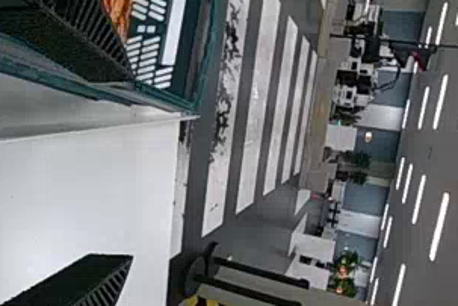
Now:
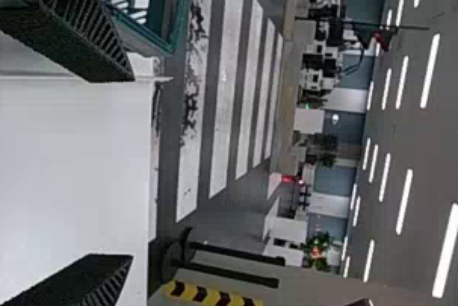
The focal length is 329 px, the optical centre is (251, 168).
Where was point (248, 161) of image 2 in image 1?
[277, 177]
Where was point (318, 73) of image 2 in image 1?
[352, 90]
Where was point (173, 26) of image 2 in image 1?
[196, 84]
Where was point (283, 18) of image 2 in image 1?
[318, 36]
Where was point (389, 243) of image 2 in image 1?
[421, 269]
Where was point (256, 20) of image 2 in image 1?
[290, 39]
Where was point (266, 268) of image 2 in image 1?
[289, 291]
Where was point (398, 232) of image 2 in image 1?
[431, 258]
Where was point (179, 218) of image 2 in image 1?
[204, 233]
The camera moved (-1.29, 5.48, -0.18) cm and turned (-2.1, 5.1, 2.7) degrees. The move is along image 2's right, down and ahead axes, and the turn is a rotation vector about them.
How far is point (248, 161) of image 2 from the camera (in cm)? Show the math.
In image 1: (277, 177)
Lens distortion: small
With the camera's turn undone = (277, 177) rotated by (2.1, -5.1, -2.7) degrees = (248, 164)
Parallax in y = 164 - 161 = 3 px, too small to triangulate
Depth by eye ≈ 481.3 cm
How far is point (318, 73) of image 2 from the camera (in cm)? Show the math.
In image 1: (352, 90)
Lens distortion: small
With the camera's turn undone = (352, 90) rotated by (2.1, -5.1, -2.7) degrees = (318, 75)
Parallax in y = 75 - 73 = 2 px, too small to triangulate
Depth by eye ≈ 883.2 cm
